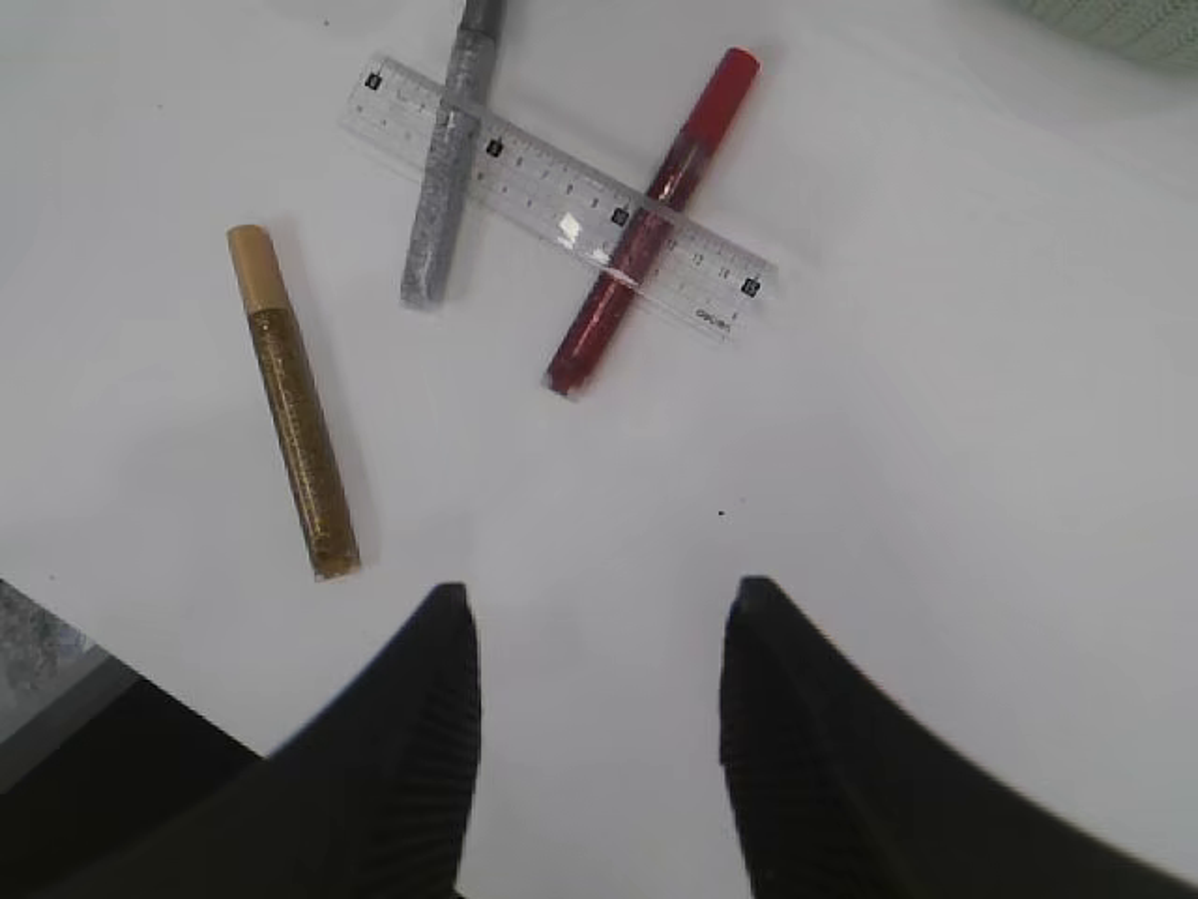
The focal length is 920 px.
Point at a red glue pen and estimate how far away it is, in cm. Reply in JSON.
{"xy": [684, 167], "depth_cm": 30.8}
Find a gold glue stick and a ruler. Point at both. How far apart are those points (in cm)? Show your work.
Gold glue stick: pixel (319, 491), depth: about 32.4 cm
Ruler: pixel (704, 281), depth: about 30.4 cm
Gap in the image plane: about 15.1 cm
Depth gap = 32.4 - 30.4 = 2.0 cm
Total distance = sqrt(gap in the image plane^2 + depth gap^2) = sqrt(15.1^2 + 2.0^2) = 15.2 cm
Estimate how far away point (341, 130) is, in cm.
34.0
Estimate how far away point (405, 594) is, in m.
0.33
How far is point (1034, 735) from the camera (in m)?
0.30
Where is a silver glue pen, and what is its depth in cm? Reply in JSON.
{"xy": [472, 60], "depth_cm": 32.0}
